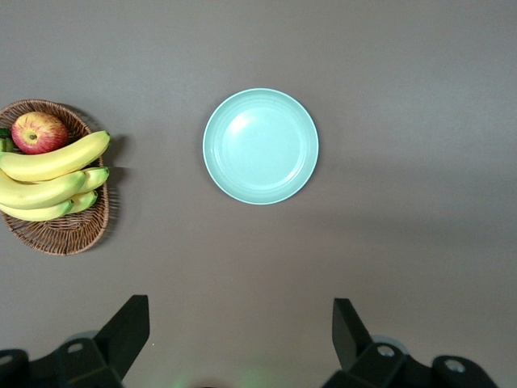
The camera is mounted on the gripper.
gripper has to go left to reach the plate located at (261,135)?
No

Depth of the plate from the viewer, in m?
0.552 m

